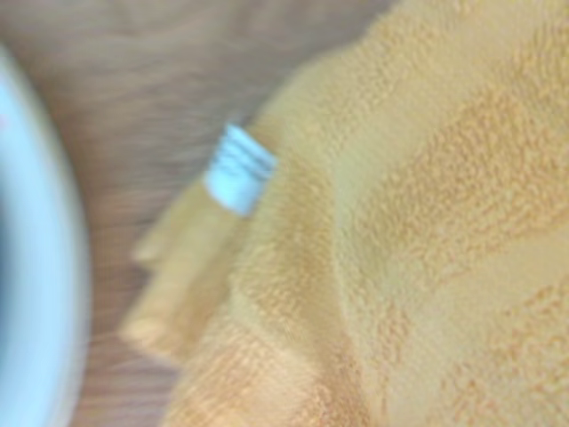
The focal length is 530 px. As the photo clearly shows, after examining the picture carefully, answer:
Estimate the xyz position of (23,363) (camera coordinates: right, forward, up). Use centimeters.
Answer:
(-9.6, 19.3, -5.3)

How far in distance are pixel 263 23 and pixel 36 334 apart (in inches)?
5.54

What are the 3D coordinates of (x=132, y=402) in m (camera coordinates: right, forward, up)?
(-0.061, 0.205, -0.071)

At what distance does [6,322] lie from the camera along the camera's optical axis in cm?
19.6

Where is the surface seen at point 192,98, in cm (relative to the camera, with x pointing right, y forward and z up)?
(-3.8, 20.4, 4.5)

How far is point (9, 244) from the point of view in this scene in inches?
7.74

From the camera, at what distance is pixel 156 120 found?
20.6cm

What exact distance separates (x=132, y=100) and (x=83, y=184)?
38 millimetres

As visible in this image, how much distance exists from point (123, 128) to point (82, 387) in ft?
0.331

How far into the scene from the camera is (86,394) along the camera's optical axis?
20.7cm

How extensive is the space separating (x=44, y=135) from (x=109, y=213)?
38mm

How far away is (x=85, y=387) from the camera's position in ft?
0.678

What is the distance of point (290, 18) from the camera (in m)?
0.200

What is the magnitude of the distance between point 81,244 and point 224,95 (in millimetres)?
79

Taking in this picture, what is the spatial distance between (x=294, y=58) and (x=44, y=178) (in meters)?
0.102

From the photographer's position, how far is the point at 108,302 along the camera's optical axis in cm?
20.7

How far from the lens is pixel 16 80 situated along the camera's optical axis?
0.208 meters

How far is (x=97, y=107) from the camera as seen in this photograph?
209 millimetres
